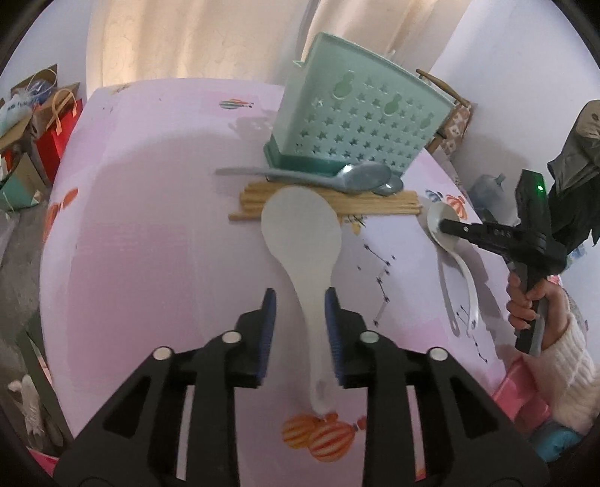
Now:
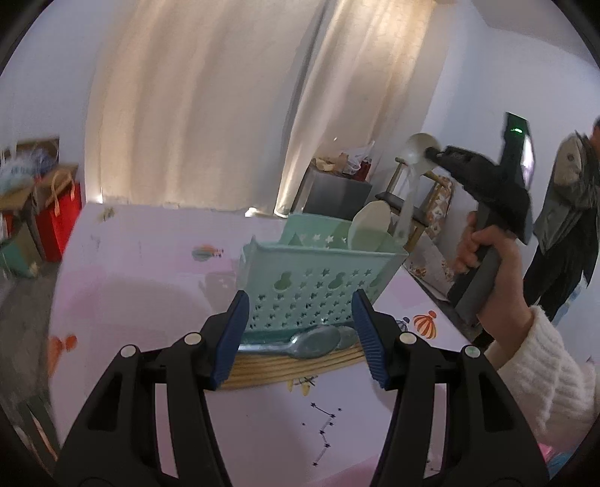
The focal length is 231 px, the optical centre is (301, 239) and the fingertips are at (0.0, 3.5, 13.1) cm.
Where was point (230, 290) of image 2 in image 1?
[264, 131]
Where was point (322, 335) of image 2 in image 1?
[373, 169]
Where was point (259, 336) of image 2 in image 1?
[304, 164]
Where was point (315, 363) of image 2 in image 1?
[362, 204]
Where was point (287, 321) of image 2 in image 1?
[335, 147]
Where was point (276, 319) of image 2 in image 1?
[326, 142]
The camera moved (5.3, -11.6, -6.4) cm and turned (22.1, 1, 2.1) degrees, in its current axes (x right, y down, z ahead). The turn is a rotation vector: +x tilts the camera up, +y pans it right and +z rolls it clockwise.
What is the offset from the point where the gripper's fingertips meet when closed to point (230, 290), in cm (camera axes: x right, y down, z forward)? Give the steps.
Same point in image 1: (264, 131)
Lens distortion: too large to triangulate
Depth by eye ~ 31.1 cm
Right of the camera ~ -10.1 cm
Down from the camera ~ 7.3 cm
From the fingertips = (right, down, depth) - fingertips = (-10.1, 7.3, 31.1) - (0.0, 3.5, 13.1) = (-10.1, 3.8, 18.0) cm
Between the fingers? no
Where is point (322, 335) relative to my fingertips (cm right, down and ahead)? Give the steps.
Same point in image 1: (373, 169)
Lens distortion: too large to triangulate
Depth by eye ~ 26.0 cm
Right of the camera ~ 2.5 cm
Down from the camera ~ 11.6 cm
From the fingertips = (right, down, depth) - fingertips = (2.5, 11.6, 26.0) - (0.0, 3.5, 13.1) = (2.5, 8.1, 12.9) cm
Between the fingers? no
